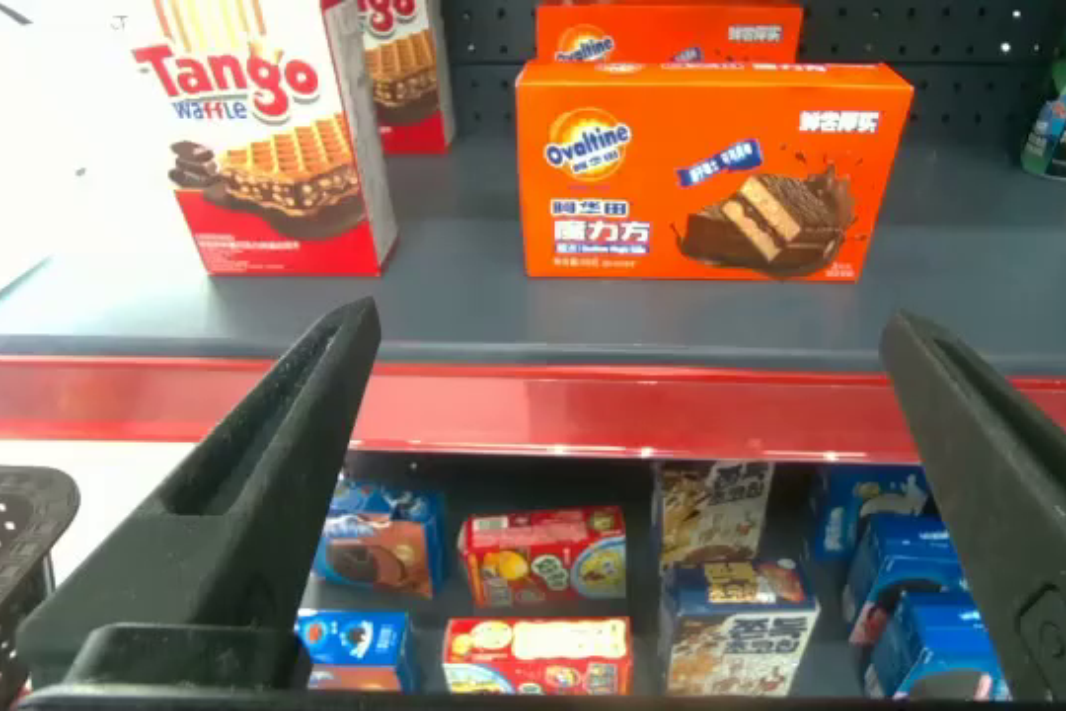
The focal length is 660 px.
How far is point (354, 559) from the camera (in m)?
0.61
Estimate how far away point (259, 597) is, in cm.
8.1
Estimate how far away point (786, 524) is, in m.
0.65
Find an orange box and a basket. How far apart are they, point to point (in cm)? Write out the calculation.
Orange box: pixel (703, 168), depth ≈ 29.5 cm
Basket: pixel (10, 502), depth ≈ 29.5 cm
Difference across the image ≈ 34.7 cm
Depth difference = 29.5 - 29.5 = 0.0 cm
Distance = √(difference across the image² + depth difference²) = √(34.7² + 0.0²) = 34.7 cm
